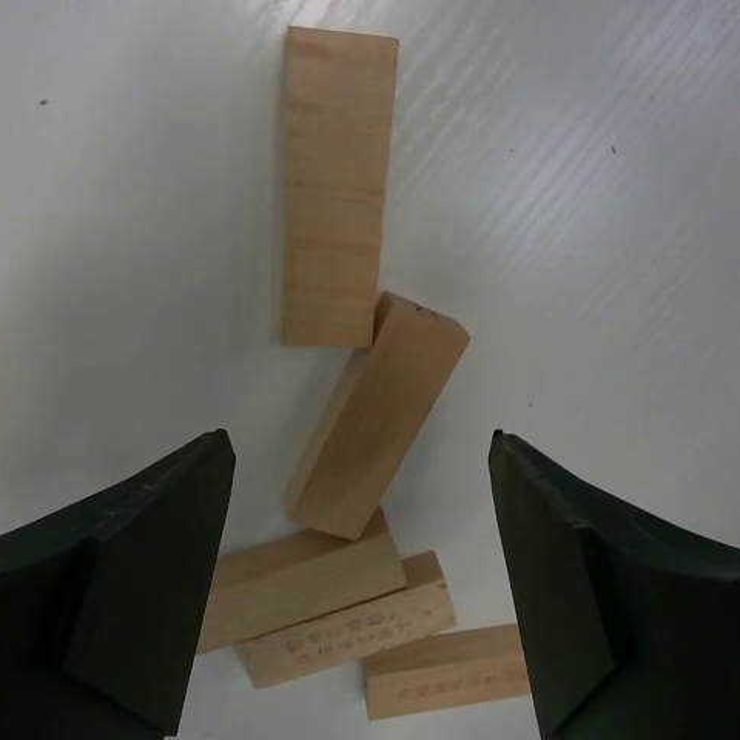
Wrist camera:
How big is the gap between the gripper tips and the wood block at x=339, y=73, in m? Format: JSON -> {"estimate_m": 0.087}
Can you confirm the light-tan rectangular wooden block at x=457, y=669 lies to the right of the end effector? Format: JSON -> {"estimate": true}
